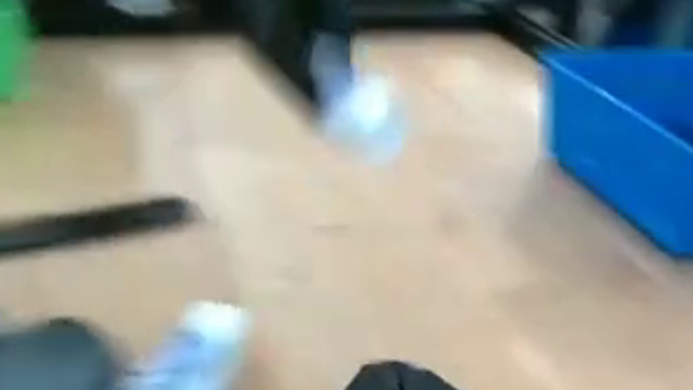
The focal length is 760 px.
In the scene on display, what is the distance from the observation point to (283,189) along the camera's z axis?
0.40 m

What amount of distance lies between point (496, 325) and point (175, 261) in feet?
0.46

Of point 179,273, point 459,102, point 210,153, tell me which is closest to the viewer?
point 179,273

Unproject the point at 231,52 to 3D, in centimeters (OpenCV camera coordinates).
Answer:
(-9.0, -10.9, 60.0)

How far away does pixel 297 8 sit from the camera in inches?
10.80

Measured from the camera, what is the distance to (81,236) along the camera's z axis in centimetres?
34.5

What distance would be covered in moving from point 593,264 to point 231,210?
0.18 metres

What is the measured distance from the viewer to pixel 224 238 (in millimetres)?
354

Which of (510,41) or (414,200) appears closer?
(414,200)

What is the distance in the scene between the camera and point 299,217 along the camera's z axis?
37.9 cm

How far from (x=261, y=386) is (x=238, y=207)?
13.1 cm

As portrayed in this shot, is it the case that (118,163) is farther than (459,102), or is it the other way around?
(459,102)

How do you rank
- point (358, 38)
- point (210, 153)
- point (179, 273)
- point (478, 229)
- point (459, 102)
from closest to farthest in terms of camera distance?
1. point (179, 273)
2. point (478, 229)
3. point (210, 153)
4. point (459, 102)
5. point (358, 38)

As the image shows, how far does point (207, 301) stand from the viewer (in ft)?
1.01

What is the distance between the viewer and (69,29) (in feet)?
1.95

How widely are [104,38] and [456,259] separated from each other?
37.8 centimetres

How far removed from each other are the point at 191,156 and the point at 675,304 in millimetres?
259

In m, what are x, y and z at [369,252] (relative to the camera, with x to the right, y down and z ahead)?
(0.011, 0.027, 0.355)

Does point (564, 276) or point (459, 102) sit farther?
point (459, 102)

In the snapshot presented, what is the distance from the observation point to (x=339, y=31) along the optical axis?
11.15 inches

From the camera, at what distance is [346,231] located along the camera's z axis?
371 millimetres

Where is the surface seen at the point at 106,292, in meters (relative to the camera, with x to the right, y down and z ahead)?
(-0.099, 0.040, 0.309)
